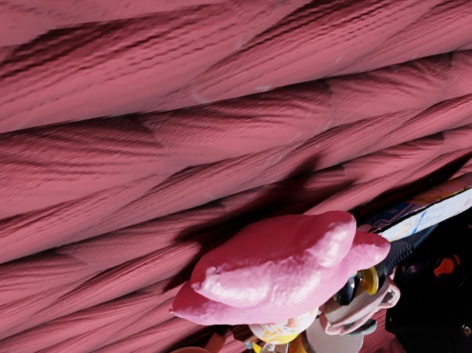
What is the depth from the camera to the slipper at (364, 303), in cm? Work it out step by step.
Edges: (322, 328), (394, 282)
Physical size across the line of sight ~ 10.8 cm
Apparent size = sqrt((394 - 322)**2 + (328 - 282)**2) = 85 px
Focal length ~ 870 px
Distance = focal length * physical size / apparent size = 870 * 10.8 / 85 = 110.5 cm
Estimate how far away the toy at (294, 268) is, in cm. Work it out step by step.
Edges: (171, 311), (386, 240)
Physical size across the line of sight ~ 17.2 cm
Apparent size = sqrt((386 - 171)**2 + (311 - 240)**2) = 226 px
Distance = focal length * physical size / apparent size = 870 * 17.2 / 226 = 66.2 cm
